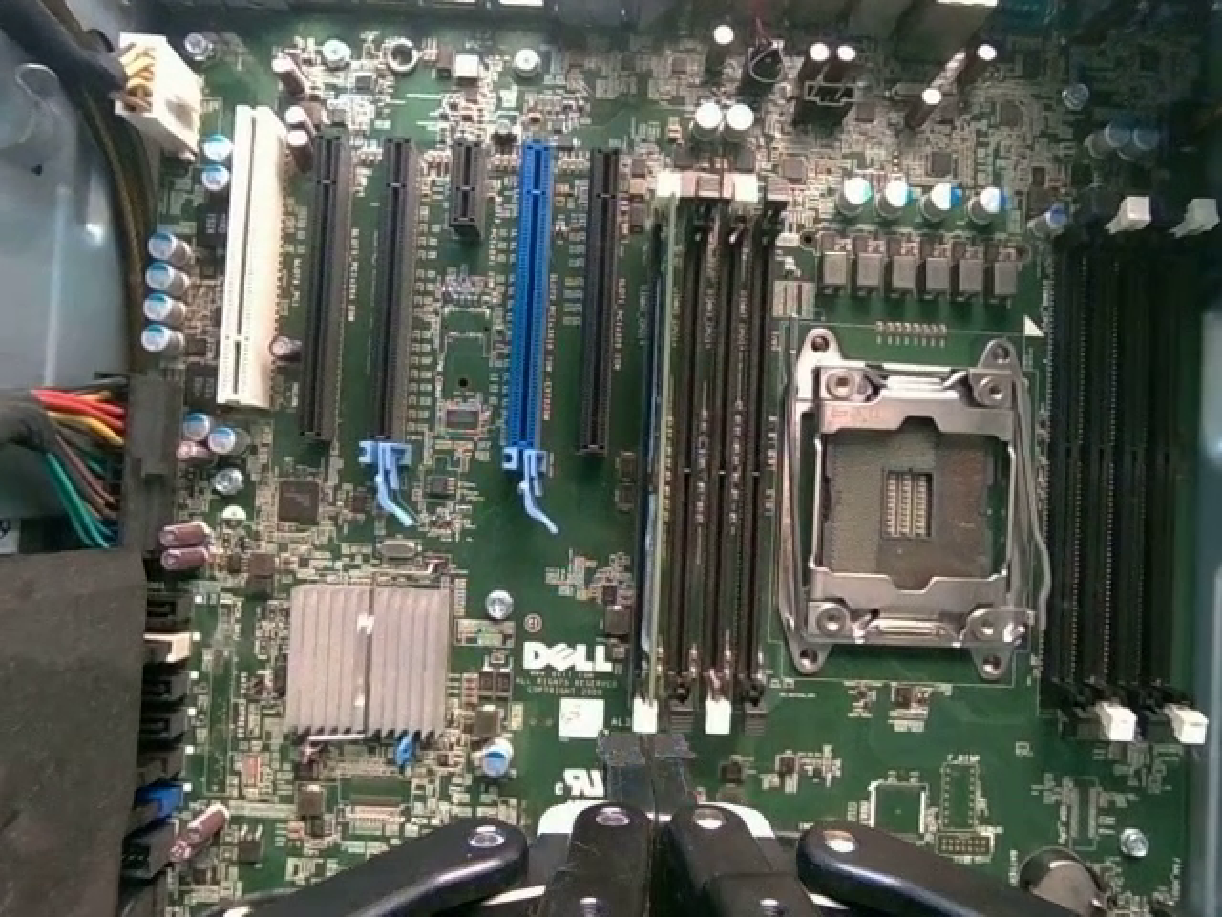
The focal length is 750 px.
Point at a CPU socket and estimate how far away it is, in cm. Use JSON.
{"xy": [905, 463], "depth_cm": 22.6}
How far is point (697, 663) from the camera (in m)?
0.223
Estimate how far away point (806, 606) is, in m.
0.222
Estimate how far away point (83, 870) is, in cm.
18.1
